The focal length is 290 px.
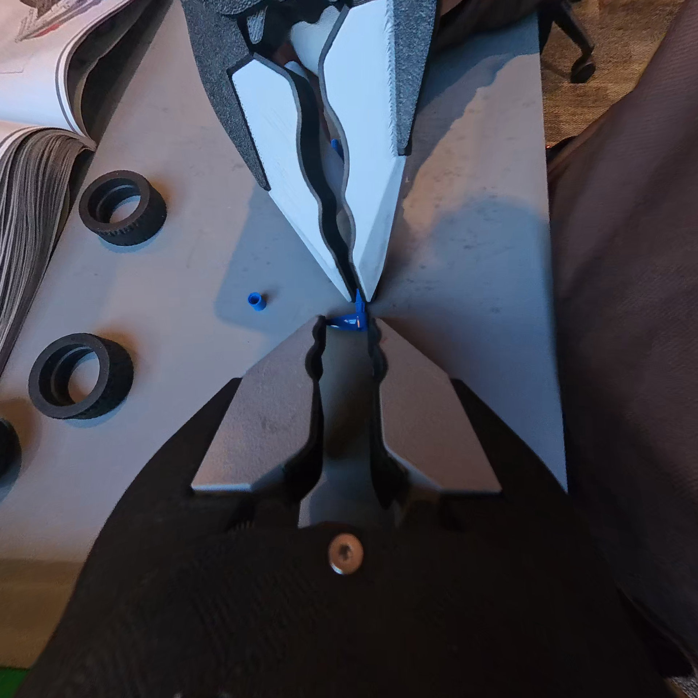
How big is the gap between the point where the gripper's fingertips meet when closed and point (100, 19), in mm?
248

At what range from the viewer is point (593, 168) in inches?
5.61

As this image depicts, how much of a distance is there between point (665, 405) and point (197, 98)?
0.30 m

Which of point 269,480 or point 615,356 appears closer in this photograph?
point 269,480

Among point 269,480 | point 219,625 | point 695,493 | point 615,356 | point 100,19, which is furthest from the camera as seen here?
point 100,19

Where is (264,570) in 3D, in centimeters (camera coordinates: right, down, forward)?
(-1.4, 3.6, 4.8)

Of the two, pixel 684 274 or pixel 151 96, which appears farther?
pixel 151 96

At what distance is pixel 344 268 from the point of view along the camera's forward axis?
14.1 cm

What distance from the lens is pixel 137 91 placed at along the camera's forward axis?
0.672 feet

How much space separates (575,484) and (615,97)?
58.28 inches

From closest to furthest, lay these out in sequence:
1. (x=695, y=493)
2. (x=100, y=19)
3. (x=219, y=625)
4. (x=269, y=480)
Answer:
1. (x=219, y=625)
2. (x=269, y=480)
3. (x=695, y=493)
4. (x=100, y=19)

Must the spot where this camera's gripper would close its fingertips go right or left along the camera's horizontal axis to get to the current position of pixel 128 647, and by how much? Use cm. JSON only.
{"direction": "left", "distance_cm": 3.0}

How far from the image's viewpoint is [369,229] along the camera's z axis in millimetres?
123

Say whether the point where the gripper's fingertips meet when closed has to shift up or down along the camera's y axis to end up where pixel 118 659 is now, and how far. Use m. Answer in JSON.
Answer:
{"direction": "down", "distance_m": 0.057}

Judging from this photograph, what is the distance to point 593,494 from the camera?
132 mm

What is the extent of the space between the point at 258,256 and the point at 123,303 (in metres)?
0.08

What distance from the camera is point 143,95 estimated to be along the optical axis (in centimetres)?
20.4

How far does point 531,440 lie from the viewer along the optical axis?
13.7 cm

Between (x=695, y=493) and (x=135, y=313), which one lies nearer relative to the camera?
(x=695, y=493)

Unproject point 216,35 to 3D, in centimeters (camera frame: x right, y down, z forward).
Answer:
(-4.8, -11.4, 10.7)

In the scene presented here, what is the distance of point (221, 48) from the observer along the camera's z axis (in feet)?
0.36

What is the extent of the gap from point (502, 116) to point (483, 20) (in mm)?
65

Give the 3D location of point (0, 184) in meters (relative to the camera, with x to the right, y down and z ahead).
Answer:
(-0.180, -0.085, 0.151)

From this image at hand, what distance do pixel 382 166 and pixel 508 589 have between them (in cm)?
12.4

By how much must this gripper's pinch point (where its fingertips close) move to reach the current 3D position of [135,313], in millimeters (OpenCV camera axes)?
(-120, -5, 12)

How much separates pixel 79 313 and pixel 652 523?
0.29m

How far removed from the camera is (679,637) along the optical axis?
13.1 centimetres
